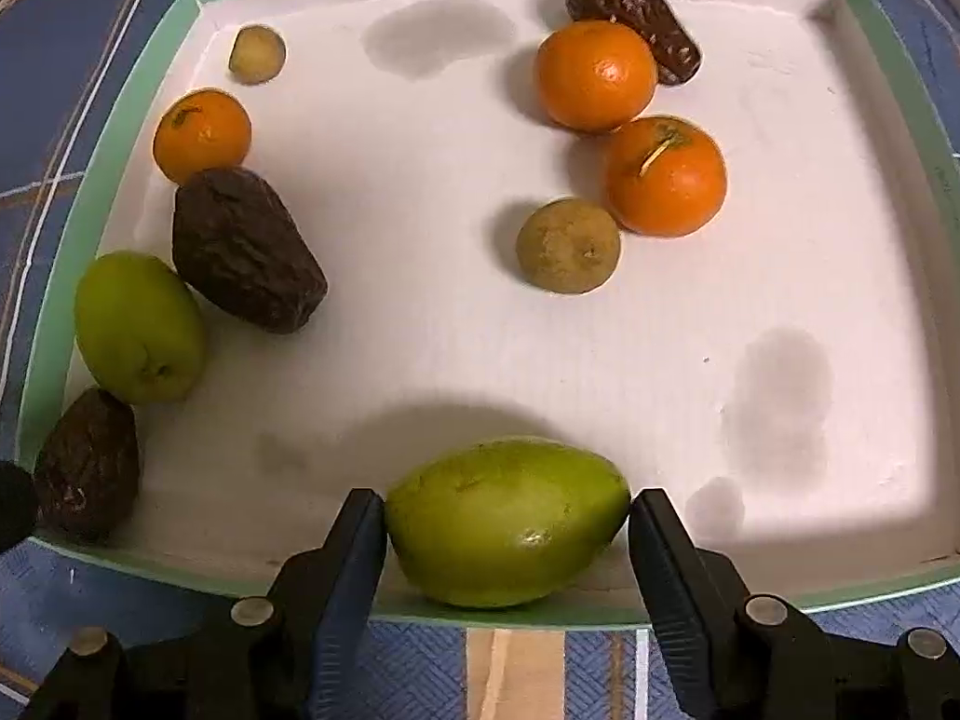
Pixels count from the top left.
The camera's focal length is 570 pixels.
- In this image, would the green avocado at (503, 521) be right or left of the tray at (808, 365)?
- Left
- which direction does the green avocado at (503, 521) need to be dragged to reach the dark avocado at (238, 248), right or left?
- Left
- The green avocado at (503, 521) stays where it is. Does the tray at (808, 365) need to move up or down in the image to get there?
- Down
